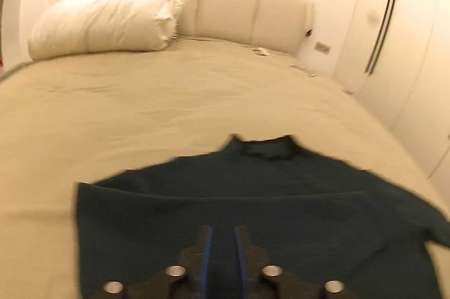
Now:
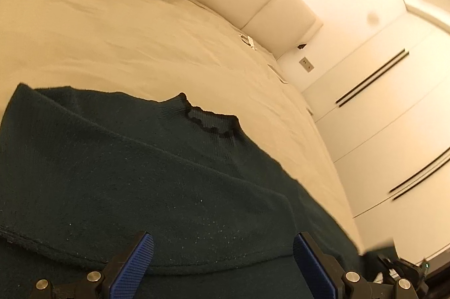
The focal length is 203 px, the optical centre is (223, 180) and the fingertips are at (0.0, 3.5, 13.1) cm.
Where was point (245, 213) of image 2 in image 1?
[333, 225]
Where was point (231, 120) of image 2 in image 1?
[288, 139]
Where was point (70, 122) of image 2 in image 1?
[144, 203]
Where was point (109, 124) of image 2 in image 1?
[180, 191]
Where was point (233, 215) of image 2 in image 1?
[324, 232]
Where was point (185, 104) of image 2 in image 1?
[241, 142]
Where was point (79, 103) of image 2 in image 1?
[144, 182]
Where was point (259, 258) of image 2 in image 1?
[358, 263]
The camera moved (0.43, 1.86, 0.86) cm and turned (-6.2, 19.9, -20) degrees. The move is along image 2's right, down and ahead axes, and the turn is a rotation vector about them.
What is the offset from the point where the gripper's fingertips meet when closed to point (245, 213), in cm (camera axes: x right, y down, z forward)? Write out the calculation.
Match in image 1: (333, 225)
Lens distortion: too large to triangulate
Depth ≈ 24.3 cm
Right of the camera = (x - centre x) · depth / focal length = (245 - 223) · 24.3 / 203 = 2.6 cm
Down from the camera = (y - centre y) · depth / focal length = (213 - 180) · 24.3 / 203 = 4.0 cm
From the fingertips = (right, down, depth) - fingertips = (2.6, 4.0, 24.3) - (0.0, 3.5, 13.1) = (2.6, 0.5, 11.2) cm
Between the fingers? no
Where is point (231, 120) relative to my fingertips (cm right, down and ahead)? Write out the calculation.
Match in image 1: (288, 139)
Lens distortion: too large to triangulate
Depth ≈ 33.3 cm
Right of the camera ≈ 1.4 cm
Down from the camera ≈ -10.2 cm
From the fingertips = (right, down, depth) - fingertips = (1.4, -10.2, 33.3) - (0.0, 3.5, 13.1) = (1.4, -13.7, 20.2) cm
Between the fingers? no
